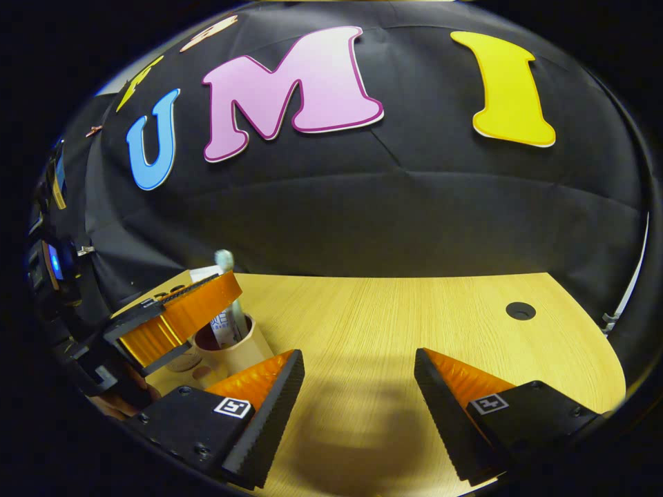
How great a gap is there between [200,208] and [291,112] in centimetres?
33.3

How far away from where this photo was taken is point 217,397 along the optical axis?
0.067m

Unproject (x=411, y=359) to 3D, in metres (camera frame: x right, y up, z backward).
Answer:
(0.092, -0.151, -0.221)

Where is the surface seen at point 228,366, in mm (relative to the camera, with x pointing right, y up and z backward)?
(-108, -131, -177)

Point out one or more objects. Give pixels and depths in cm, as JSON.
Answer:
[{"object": "desk", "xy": [396, 324], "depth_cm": 29.3}, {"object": "toothpaste", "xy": [222, 324], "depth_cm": 19.9}, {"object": "toothbrush", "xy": [226, 266], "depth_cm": 21.4}]

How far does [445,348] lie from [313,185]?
0.350 metres

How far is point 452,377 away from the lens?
0.086 meters

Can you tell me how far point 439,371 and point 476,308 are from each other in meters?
0.244

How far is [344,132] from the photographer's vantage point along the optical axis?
30.8cm

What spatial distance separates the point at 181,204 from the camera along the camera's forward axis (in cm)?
48.2

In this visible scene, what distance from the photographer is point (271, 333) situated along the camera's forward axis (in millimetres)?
324

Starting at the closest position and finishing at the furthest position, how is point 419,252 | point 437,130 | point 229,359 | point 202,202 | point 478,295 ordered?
1. point 229,359
2. point 437,130
3. point 478,295
4. point 419,252
5. point 202,202

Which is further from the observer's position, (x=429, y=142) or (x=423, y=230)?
(x=423, y=230)

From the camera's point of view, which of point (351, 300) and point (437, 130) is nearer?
point (437, 130)

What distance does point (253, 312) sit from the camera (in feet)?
1.282

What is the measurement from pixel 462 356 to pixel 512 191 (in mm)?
301

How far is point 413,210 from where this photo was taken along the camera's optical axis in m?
0.346

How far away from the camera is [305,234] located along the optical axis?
0.435 metres
